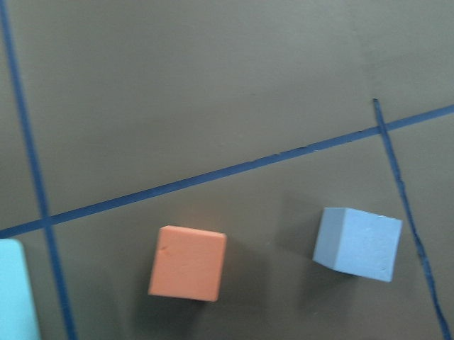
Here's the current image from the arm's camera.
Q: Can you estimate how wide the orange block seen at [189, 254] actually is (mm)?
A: 63 mm
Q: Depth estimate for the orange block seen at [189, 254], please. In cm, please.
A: 31.2 cm
